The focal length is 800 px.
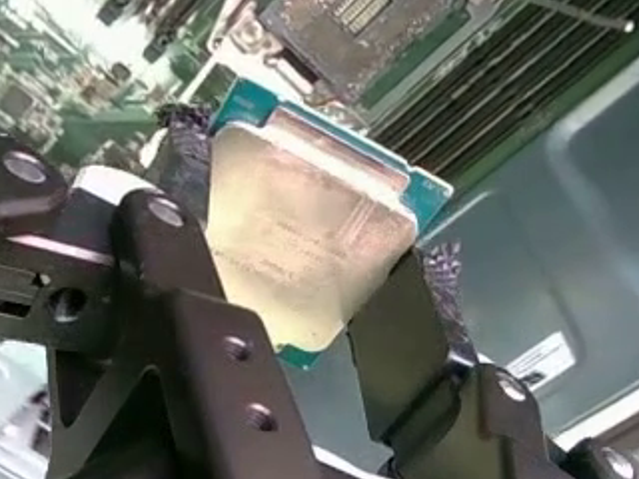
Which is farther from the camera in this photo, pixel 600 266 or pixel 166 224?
pixel 600 266

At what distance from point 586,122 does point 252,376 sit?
0.274 m

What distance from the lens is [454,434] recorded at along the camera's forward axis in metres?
0.117

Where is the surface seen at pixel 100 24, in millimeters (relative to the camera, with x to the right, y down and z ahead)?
(-83, -82, 299)

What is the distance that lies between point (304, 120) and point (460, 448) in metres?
0.062

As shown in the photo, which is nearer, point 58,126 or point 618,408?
point 618,408

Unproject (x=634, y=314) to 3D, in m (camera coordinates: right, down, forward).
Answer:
(0.092, 0.022, 0.242)

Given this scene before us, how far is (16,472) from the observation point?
0.312 meters

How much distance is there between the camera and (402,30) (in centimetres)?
30.6

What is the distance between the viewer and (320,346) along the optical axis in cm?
16.4

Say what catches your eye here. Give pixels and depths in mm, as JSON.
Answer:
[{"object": "cpu", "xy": [310, 236], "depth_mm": 150}]

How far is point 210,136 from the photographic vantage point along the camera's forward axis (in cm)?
14.0

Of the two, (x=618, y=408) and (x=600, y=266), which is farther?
(x=600, y=266)

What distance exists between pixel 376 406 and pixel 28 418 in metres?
0.229

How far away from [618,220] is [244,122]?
177mm

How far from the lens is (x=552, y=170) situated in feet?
1.040

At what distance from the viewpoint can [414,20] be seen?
30.5cm

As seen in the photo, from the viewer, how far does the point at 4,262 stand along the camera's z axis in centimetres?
9.5
